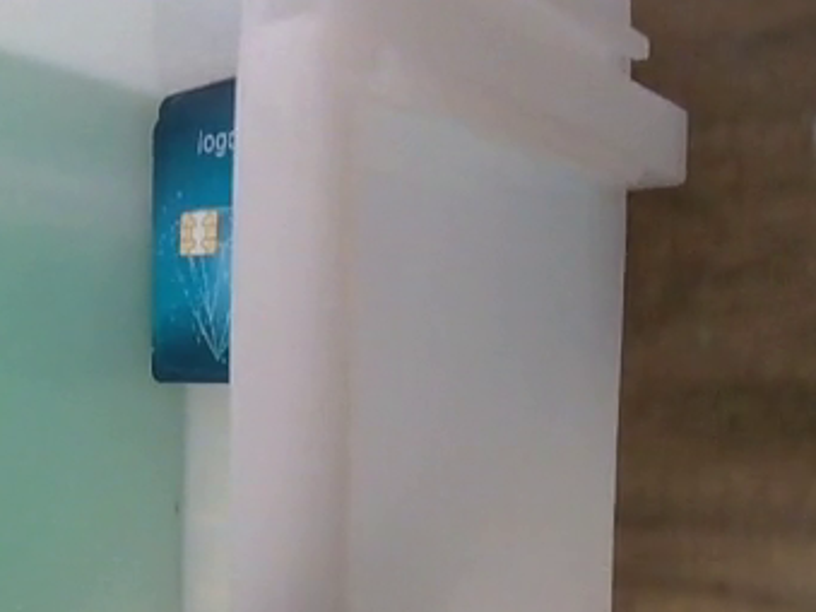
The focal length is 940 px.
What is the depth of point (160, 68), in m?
0.170
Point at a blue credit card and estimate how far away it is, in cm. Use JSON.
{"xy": [196, 131], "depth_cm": 17.8}
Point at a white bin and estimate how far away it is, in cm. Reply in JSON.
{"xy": [39, 548], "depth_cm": 17.8}
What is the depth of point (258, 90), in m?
0.079
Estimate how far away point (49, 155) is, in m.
0.174
